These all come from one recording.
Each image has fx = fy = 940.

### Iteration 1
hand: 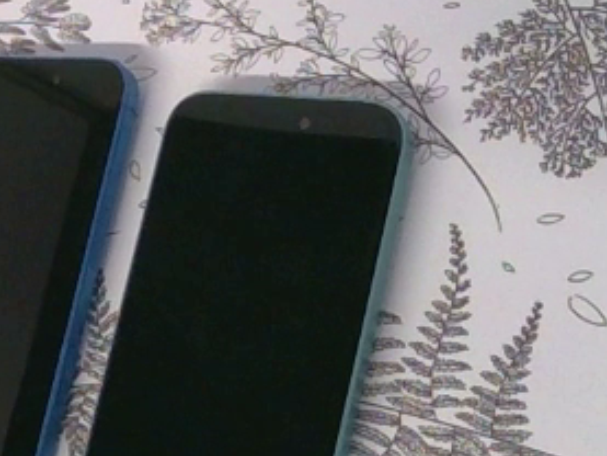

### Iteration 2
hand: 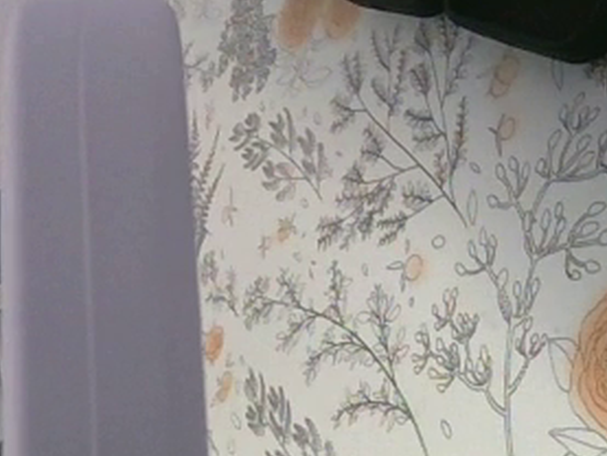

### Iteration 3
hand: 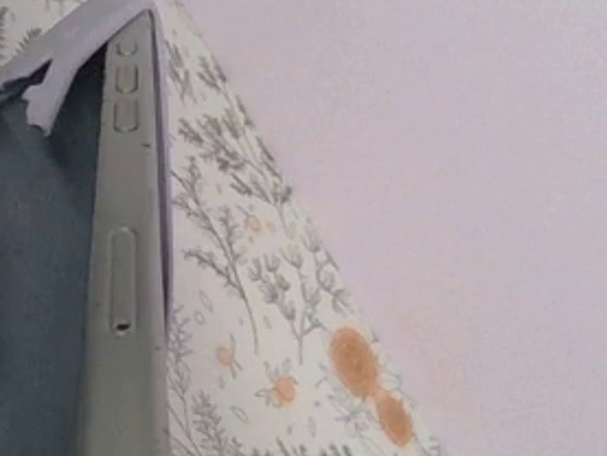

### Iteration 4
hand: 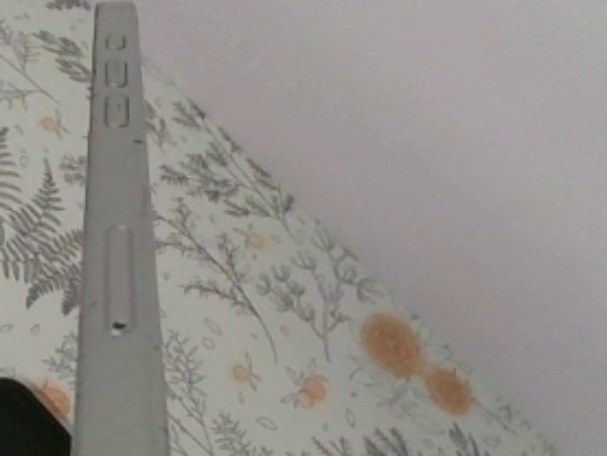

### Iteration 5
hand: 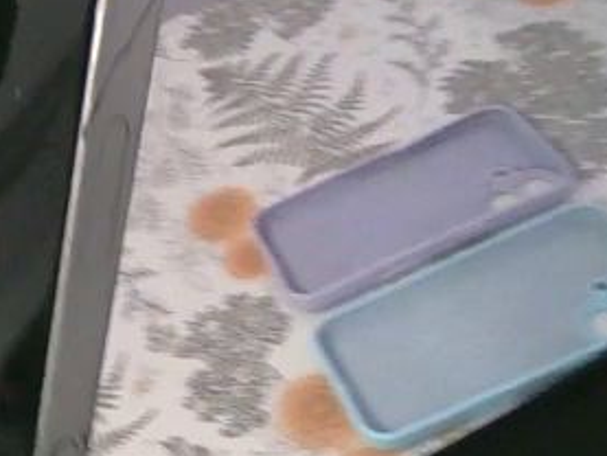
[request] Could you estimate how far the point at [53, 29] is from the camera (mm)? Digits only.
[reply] 98
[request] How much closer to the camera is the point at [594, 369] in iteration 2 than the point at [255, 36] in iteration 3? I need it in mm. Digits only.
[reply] 288
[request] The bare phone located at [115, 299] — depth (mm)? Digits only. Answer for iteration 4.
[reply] 102
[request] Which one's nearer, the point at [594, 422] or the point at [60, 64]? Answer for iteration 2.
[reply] point at [60, 64]
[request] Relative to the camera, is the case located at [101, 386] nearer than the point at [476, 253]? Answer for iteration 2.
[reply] Yes
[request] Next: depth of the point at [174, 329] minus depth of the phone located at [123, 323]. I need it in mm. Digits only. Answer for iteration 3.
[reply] 341
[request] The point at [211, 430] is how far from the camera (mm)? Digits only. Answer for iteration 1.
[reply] 243
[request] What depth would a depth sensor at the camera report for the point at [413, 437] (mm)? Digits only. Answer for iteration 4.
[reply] 519
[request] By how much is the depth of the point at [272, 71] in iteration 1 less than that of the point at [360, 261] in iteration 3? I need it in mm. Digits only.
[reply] 279
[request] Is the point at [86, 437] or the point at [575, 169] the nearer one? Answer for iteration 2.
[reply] point at [86, 437]
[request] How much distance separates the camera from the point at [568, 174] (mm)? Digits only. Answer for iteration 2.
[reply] 281
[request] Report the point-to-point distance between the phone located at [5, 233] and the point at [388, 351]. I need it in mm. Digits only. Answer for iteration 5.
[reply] 356
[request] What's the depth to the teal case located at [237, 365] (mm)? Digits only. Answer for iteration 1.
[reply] 245
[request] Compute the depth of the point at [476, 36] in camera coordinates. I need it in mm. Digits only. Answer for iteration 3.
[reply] 487
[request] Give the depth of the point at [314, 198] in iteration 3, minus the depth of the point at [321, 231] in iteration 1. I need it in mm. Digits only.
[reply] 310
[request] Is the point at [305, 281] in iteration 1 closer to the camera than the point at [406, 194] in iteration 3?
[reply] Yes
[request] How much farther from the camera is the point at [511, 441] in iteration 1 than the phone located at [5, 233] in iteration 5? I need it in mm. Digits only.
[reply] 116
